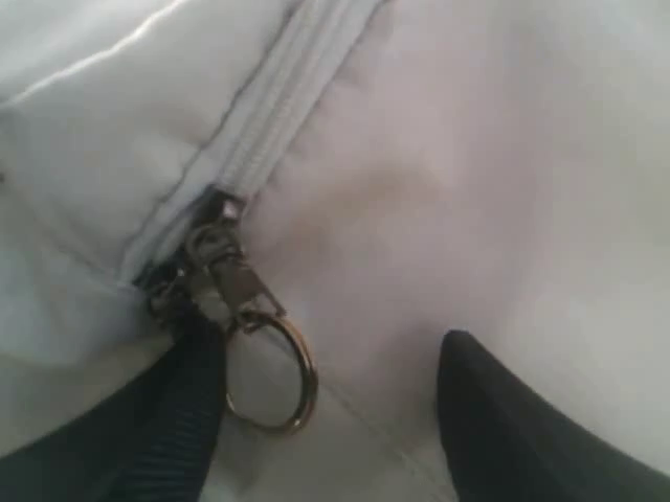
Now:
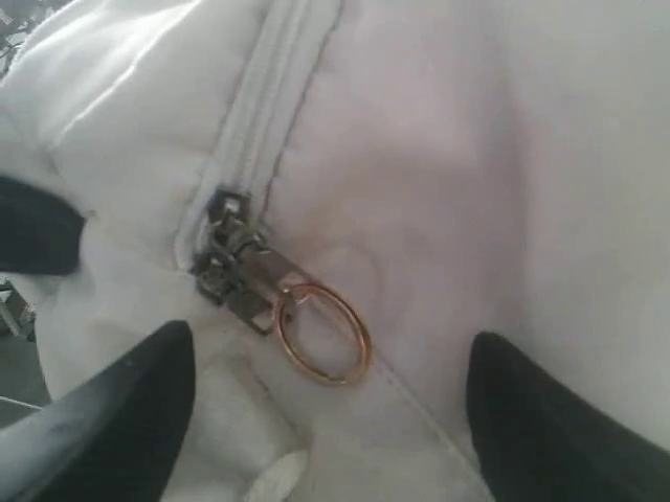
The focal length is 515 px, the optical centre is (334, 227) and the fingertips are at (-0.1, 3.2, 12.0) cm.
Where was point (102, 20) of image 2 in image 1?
out of view
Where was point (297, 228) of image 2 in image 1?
[280, 242]
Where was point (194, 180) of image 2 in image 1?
[176, 174]
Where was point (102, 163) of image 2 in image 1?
[70, 137]
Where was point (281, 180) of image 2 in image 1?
[274, 187]
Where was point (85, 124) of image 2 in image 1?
[64, 85]
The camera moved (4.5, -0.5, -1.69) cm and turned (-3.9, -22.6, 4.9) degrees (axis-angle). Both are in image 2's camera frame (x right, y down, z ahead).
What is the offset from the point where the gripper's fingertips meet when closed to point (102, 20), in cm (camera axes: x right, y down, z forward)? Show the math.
In image 1: out of view, so can't triangulate
Depth by eye ≈ 13.3 cm
Right of the camera = (x − centre x) × depth ÷ focal length = (102 − 334) × 13.3 ÷ 515 = -6.0 cm
Down from the camera = (y − centre y) × depth ÷ focal length = (20 − 227) × 13.3 ÷ 515 = -5.3 cm
Offset = (right, down, depth) − fingertips = (-6.0, -5.3, 13.3) − (-0.1, 3.2, 12.0) = (-5.9, -8.5, 1.3) cm
Is that point where the fingertips would close? no
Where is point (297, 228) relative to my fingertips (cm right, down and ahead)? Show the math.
In image 1: (280, 242)
Lens distortion: small
With the camera's turn undone = (280, 242) rotated by (3.9, 22.6, -4.9) degrees = (488, 202)
Shift in x = 488 − 297 = 191 px
Pixels from centre = 488 − 334 = 154 px
Depth = (focal length × move right − pixels from centre × move ahead) ÷ shift = (515 × 4.5 − 154 × (-1.69)) ÷ 191 = (2317.5 − (-260.26)) ÷ 191 = 2577.76 ÷ 191 = 13.5 cm
Right of the camera = (x − centre x) × depth ÷ focal length = (297 − 334) × 13.5 ÷ 515 = -1.0 cm
Down from the camera = (y − centre y) × depth ÷ focal length = (228 − 227) × 13.5 ÷ 515 = 0.0 cm
Offset = (right, down, depth) − fingertips = (-1.0, 0.0, 13.5) − (-0.1, 3.2, 12.0) = (-0.9, -3.2, 1.5) cm
Is that point where the fingertips would close? no
